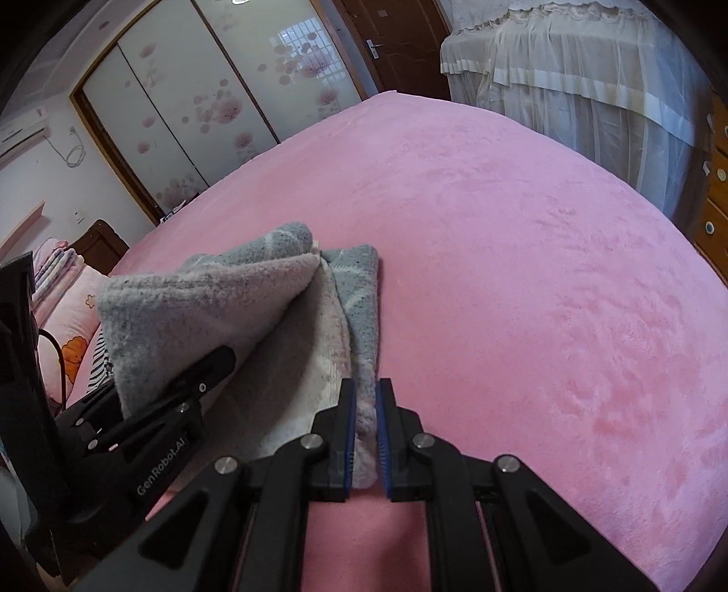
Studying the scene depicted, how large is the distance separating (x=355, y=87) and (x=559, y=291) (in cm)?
211.1

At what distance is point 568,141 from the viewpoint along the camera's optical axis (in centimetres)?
64.7

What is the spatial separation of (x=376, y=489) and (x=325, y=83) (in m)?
2.204

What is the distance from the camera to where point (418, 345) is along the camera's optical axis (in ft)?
0.599

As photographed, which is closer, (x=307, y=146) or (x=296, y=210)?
(x=296, y=210)

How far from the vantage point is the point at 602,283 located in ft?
0.472

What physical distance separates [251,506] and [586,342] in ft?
0.604

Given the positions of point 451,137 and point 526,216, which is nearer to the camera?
point 526,216

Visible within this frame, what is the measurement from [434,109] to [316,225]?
1.629 feet

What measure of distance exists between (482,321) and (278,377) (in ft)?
0.467

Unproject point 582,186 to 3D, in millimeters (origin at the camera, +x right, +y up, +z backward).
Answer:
(234, 137, -211)

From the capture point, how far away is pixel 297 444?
0.075 m

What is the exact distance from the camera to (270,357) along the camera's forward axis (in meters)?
0.191

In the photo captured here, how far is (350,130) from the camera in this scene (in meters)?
0.695

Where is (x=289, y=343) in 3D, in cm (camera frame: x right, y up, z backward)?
(-5.4, -2.1, -19.1)

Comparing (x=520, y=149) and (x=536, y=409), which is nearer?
(x=536, y=409)

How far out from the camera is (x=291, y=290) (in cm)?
18.9

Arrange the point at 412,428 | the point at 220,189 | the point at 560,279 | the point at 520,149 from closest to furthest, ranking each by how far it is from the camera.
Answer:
the point at 412,428
the point at 560,279
the point at 520,149
the point at 220,189

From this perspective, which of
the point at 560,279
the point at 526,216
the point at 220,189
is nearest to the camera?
the point at 560,279

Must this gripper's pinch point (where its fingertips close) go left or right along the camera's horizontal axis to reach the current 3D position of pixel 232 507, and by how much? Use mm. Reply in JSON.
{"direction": "left", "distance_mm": 34}

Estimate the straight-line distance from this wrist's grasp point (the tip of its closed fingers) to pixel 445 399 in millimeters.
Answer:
53

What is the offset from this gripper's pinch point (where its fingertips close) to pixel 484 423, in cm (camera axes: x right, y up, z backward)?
(6.4, -2.4, -0.6)

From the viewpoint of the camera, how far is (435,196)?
283mm

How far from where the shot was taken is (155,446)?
7.3 cm

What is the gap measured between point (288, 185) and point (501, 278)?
510mm

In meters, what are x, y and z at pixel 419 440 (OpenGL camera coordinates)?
(0.016, -0.038, -0.077)

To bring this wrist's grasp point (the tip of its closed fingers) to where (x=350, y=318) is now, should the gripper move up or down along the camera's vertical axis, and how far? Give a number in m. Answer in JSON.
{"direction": "up", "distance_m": 0.032}
